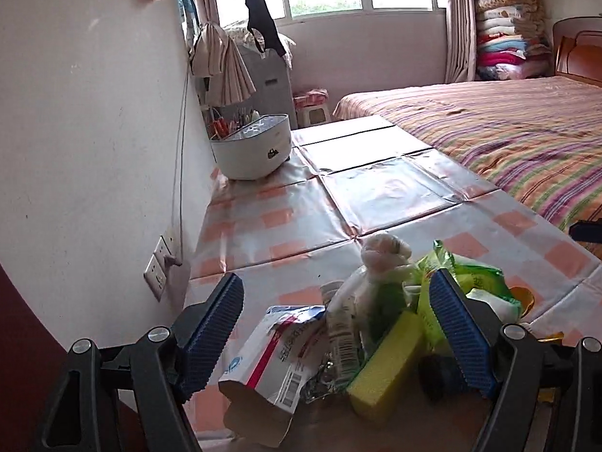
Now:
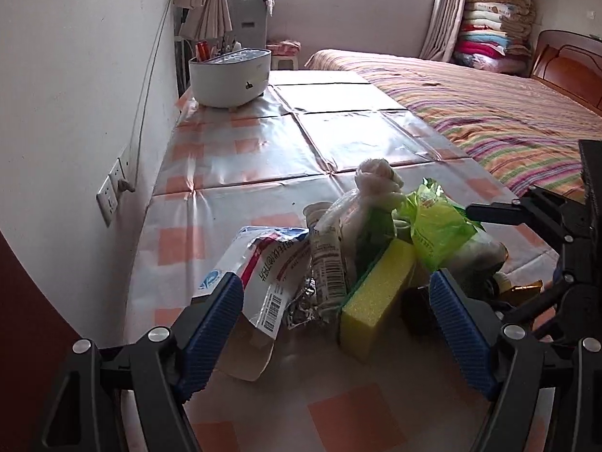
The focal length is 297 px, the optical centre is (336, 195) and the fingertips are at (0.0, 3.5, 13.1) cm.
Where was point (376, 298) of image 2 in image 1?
[388, 368]
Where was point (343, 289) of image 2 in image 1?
[356, 364]
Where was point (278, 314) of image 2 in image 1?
[297, 391]
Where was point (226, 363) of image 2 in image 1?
[250, 432]
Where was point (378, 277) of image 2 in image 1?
[388, 349]
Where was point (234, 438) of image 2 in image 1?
out of view
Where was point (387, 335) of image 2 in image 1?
[403, 402]
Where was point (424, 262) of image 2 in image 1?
[429, 334]
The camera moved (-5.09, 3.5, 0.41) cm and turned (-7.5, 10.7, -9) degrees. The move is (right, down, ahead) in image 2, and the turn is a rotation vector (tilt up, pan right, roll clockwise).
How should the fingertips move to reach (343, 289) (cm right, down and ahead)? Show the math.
Same point in image 1: (356, 364)
Lens distortion: noticeable, but triangulation still works here
Without the rotation = (356, 364) rotated by (7.5, -10.7, 9) degrees = (278, 314)
Disparity in x = 278 - 343 = -65 px
Pixels from centre = 278 - 336 = -58 px
Depth = (focal length * move right - pixels from centre * move ahead) / disparity = (297 * (-5.09) - (-58) * 0.41) / (-65) = (-1511.73 - (-23.78)) / (-65) = -1487.95 / (-65) = 22.9 cm
Right of the camera ≈ 0.6 cm
Down from the camera ≈ 7.6 cm
From the fingertips = (right, down, depth) - fingertips = (0.6, 7.6, 22.9) - (0.0, 3.5, 13.1) = (0.6, 4.1, 9.8) cm
Would the fingertips close on that exact spot? no
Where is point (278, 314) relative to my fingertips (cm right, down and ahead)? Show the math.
Same point in image 1: (297, 391)
Lens distortion: too large to triangulate
Estimated depth ≈ 21.1 cm
Right of the camera ≈ -4.4 cm
Down from the camera ≈ 9.1 cm
From the fingertips = (right, down, depth) - fingertips = (-4.4, 9.1, 21.1) - (0.0, 3.5, 13.1) = (-4.4, 5.6, 8.0) cm
Would the fingertips close on that exact spot? no
